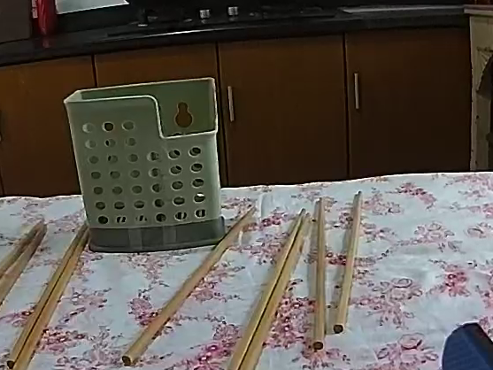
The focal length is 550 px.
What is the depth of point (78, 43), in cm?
163.2
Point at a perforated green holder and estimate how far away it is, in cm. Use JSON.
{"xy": [147, 142], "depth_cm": 46.4}
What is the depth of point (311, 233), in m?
0.506
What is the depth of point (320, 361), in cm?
32.1
